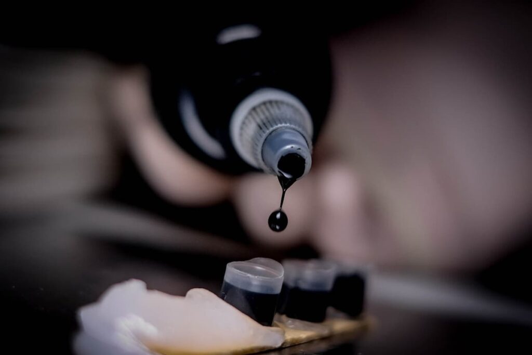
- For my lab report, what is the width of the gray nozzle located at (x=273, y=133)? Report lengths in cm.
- Just about 1.4 cm.
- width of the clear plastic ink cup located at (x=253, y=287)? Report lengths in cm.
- About 1.1 cm across.
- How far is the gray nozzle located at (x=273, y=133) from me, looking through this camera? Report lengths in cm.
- 11.1 cm.
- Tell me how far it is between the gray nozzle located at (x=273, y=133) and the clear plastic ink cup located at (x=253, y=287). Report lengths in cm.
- 2.6 cm
